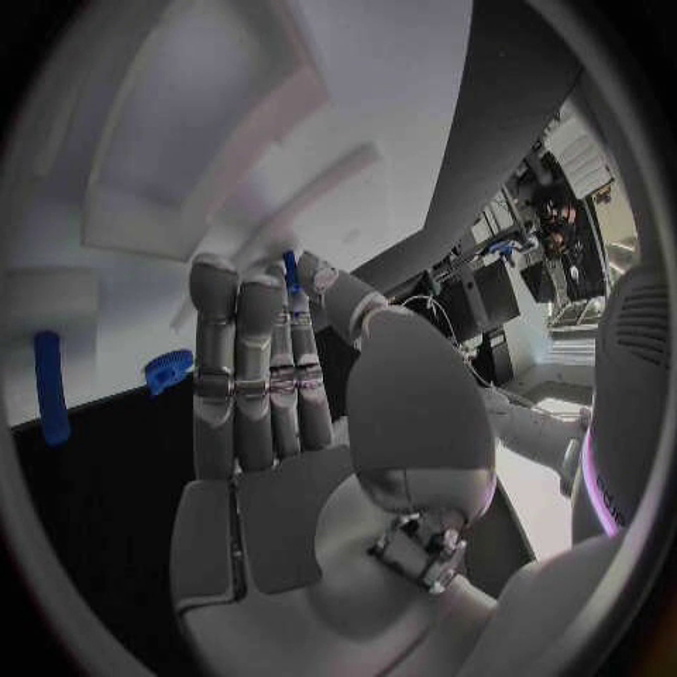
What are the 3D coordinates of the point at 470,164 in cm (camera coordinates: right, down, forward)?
(12.1, -12.3, 11.4)

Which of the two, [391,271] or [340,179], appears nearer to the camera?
[340,179]

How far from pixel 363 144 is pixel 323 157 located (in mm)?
20

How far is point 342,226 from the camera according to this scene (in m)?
0.131

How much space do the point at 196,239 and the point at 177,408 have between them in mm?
759

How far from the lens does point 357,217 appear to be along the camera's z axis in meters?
0.130

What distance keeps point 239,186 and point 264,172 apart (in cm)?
1.2

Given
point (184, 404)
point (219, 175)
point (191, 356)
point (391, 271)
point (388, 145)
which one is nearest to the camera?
point (219, 175)

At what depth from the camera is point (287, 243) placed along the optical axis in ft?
0.387

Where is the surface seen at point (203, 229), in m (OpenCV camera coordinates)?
(-0.062, -0.042, 0.073)

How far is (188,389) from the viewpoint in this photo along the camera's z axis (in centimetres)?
64.3

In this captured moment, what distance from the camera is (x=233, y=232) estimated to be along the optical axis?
3.35 inches

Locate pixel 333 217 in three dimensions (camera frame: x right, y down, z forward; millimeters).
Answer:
(0, -63, 116)

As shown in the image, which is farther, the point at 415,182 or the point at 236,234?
the point at 415,182

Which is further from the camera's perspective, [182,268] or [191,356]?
[191,356]

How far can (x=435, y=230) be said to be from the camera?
0.812 ft

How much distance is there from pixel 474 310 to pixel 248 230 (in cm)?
126.0

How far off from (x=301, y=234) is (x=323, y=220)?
0.017 meters

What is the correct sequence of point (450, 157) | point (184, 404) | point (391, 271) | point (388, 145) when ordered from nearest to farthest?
point (388, 145)
point (450, 157)
point (391, 271)
point (184, 404)

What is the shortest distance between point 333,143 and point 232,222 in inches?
2.20

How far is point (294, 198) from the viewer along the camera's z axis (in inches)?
3.38

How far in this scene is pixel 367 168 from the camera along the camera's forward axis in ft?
0.287

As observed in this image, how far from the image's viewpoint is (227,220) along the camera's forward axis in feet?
0.251
